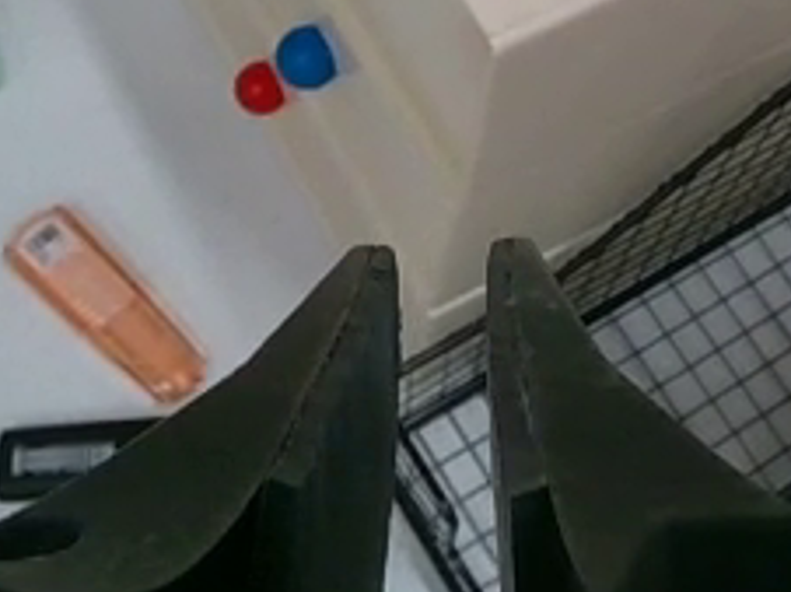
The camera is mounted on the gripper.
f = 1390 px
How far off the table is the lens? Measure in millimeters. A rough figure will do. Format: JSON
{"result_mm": 474}
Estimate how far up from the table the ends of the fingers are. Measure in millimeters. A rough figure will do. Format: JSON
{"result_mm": 334}
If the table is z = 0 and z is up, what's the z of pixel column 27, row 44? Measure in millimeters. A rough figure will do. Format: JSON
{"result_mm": 0}
